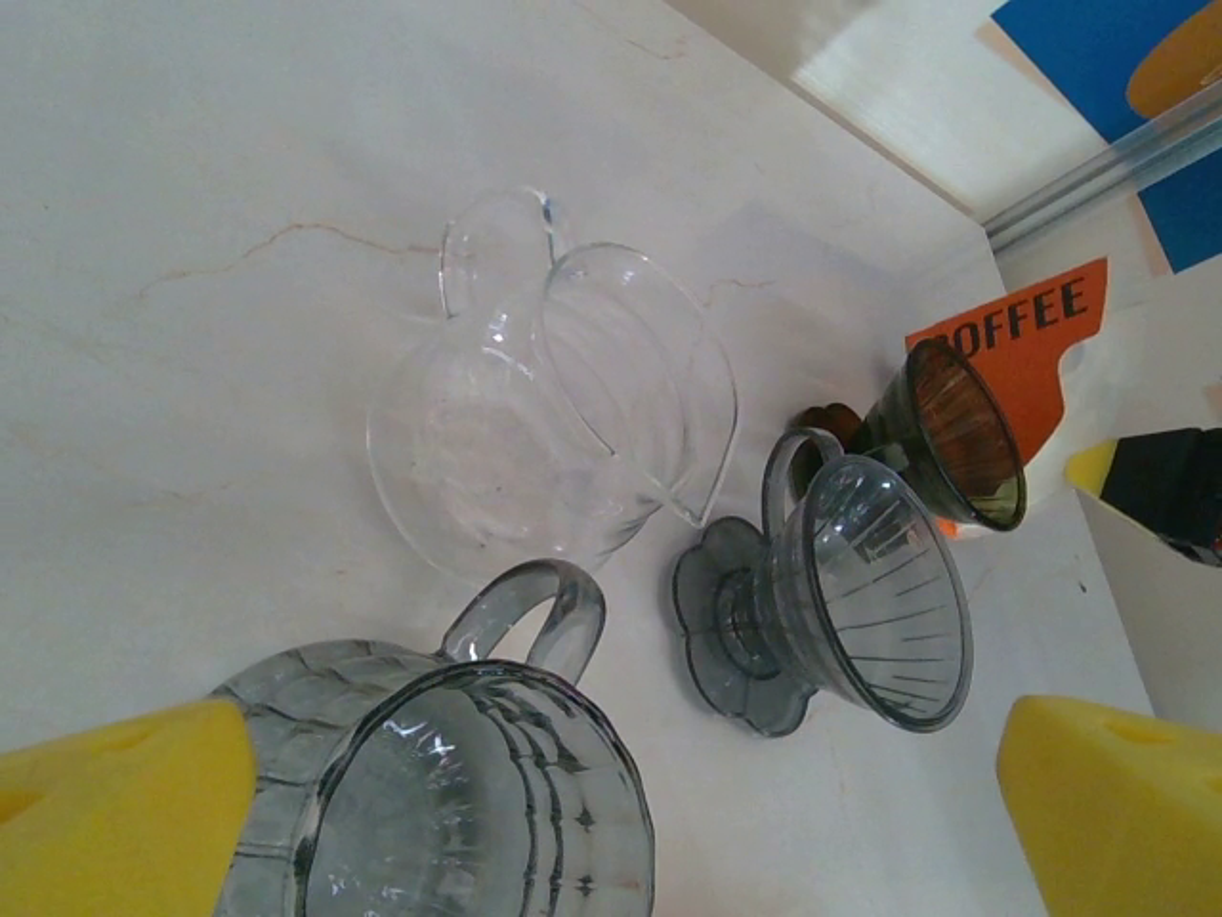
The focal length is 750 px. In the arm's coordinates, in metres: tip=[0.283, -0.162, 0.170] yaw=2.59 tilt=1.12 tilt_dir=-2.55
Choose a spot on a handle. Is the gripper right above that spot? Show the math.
Handle: at (566, 640)
Where the gripper would land: (253, 811)
Error right in the image ~ 0.041 m
Error up in the image ~ 0.035 m
Image right, in the arm's axes = (cos(yaw), sin(yaw)) = (cos(2.59), sin(2.59)) = (-0.852, 0.524)
Image up, in the arm's axes = (-sin(yaw), cos(yaw)) = (-0.524, -0.852)
Move = error right * image right + error up * image up = 0.041 * (-0.852, 0.524) + 0.035 * (-0.524, -0.852) = (-0.053, -0.008) m
New position = tip + move = (0.283, -0.162) + (-0.053, -0.008) = (0.230, -0.170) m
Length of the move = sqrt((-0.053)**2 + (-0.008)**2) = 0.054 m
Lined up (within 0.02 m)? 0.054 >= 0.02, so no
